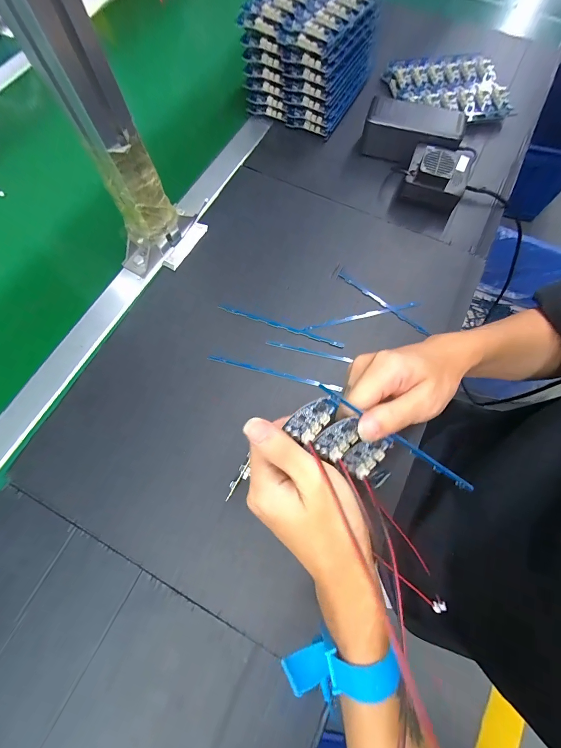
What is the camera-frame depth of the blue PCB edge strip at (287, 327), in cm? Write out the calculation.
Edges: (219, 306), (344, 345)
Physical size across the view ≈ 15.6 cm
Size in the image = √((344 - 219)² + (345 - 306)²) = 131 px
Focal length ≈ 310 px
Depth = focal length × physical size / size in the image = 310 × 15.6 / 131 = 36.9 cm
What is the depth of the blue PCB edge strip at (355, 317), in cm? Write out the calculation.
Edges: (307, 328), (418, 303)
Physical size across the view ≈ 13.7 cm
Size in the image = √((418 - 307)² + (328 - 303)²) = 114 px
Depth = focal length × physical size / size in the image = 310 × 13.7 / 114 = 37.3 cm
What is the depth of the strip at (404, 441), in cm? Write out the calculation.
Edges: (327, 392), (472, 489)
Physical size across the view ≈ 12.9 cm
Size in the image = √((472 - 327)² + (489 - 392)²) = 174 px
Depth = focal length × physical size / size in the image = 310 × 12.9 / 174 = 23.0 cm
